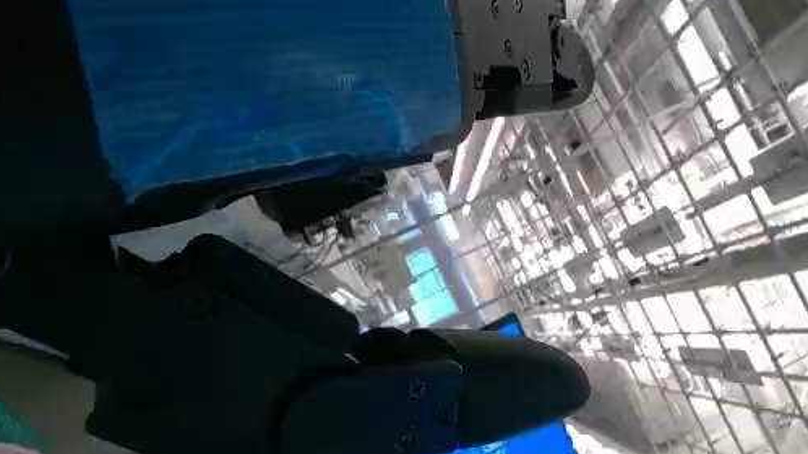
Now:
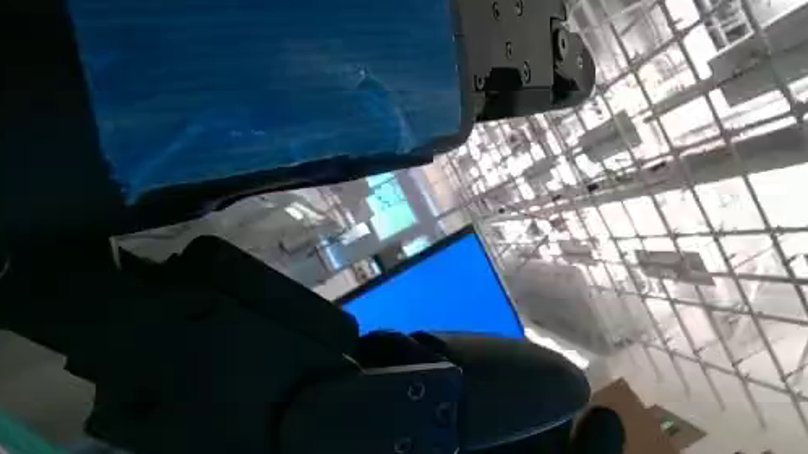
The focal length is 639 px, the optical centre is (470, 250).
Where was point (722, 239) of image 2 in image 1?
[769, 337]
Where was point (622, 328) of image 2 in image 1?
[665, 427]
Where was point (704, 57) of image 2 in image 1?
[746, 156]
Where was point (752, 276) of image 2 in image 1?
[802, 377]
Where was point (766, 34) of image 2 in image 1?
[807, 135]
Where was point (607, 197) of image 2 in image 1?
[649, 291]
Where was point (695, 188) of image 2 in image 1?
[740, 285]
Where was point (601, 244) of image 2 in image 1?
[643, 339]
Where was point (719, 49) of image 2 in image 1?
[761, 148]
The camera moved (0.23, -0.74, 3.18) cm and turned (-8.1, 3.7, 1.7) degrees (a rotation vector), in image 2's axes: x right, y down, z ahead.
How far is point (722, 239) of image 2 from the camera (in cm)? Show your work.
Match in image 1: (769, 337)
Lens distortion: small
Corrected for the turn = (769, 337) rotated by (8.1, -3.7, -1.7) degrees = (719, 237)
Parallax in x = 719 - 722 = -3 px, too small to triangulate
Estimated depth ≈ 435.6 cm
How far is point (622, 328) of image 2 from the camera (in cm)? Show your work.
Match in image 1: (665, 427)
Lens distortion: small
Corrected for the turn = (665, 427) rotated by (8.1, -3.7, -1.7) degrees = (620, 326)
Parallax in x = 620 - 622 = -2 px, too small to triangulate
Estimated depth ≈ 607.2 cm
